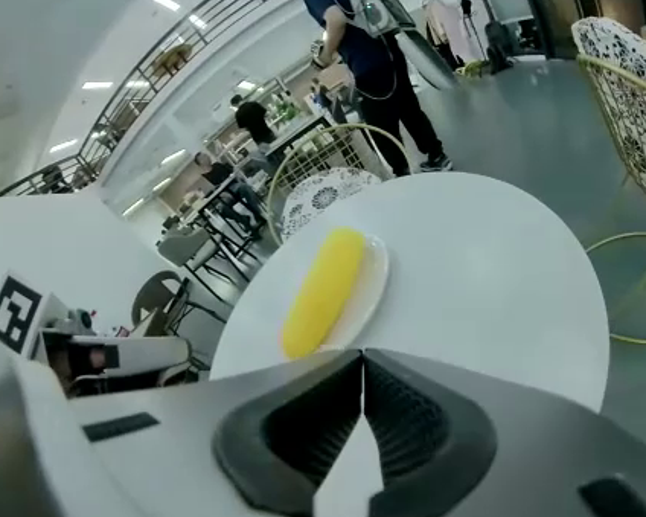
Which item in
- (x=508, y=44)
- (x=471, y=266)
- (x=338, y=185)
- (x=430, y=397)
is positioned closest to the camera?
(x=430, y=397)

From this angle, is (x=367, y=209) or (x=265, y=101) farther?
(x=265, y=101)

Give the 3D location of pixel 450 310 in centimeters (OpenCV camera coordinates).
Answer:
(11.3, 4.9, 18.5)

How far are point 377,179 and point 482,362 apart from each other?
730 mm

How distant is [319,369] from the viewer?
3.57 inches

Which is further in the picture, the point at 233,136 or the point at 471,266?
the point at 233,136

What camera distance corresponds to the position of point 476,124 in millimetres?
1840

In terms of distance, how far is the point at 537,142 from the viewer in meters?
1.217

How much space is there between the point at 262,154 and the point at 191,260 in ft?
3.935

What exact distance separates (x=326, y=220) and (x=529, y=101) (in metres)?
2.880

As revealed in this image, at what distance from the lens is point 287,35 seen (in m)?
3.147

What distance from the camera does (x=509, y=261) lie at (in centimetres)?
16.7

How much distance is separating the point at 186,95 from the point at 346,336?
510.5 cm

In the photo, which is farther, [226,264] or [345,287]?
[226,264]

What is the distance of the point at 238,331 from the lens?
14.88 inches

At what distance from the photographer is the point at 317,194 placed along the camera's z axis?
85.5 cm

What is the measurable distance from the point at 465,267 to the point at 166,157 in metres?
5.516

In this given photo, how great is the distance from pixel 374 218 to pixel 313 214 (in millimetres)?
526

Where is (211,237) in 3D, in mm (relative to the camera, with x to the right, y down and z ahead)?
(-999, -178, 2007)

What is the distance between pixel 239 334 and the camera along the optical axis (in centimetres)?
36.9

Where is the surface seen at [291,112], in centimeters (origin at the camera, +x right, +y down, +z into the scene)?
(-37.2, -151.3, 216.9)

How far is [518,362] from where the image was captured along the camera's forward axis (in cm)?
12.0

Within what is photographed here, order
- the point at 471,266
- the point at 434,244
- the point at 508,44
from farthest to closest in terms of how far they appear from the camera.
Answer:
the point at 508,44 → the point at 434,244 → the point at 471,266
